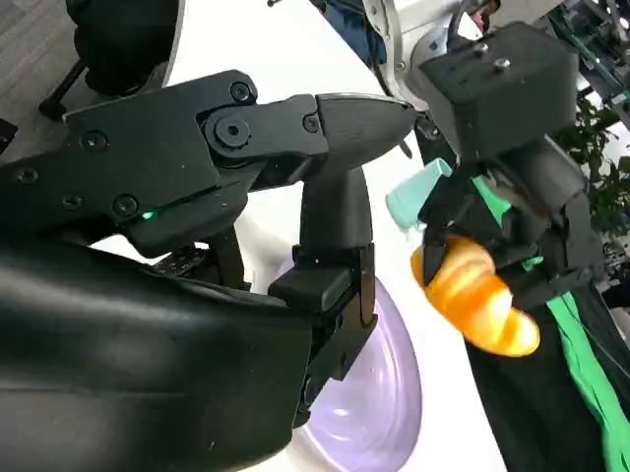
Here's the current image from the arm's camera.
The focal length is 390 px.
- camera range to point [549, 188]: 18.4 cm
